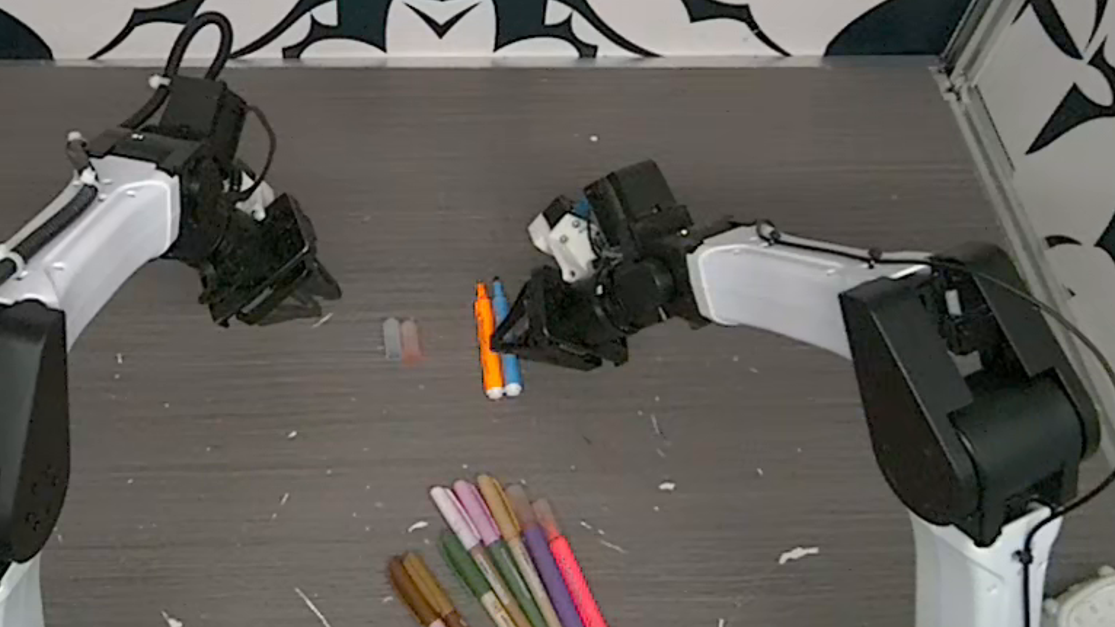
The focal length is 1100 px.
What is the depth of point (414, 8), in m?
1.22
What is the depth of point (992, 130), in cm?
123.7
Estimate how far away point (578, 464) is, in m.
0.94
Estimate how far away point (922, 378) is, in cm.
55.2
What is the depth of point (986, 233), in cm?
111.5
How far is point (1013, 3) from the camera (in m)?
1.17
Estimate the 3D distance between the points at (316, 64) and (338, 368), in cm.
41.2
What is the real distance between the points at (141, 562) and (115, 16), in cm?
59.9
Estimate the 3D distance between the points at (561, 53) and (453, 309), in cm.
38.5
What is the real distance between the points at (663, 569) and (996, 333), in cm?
37.5
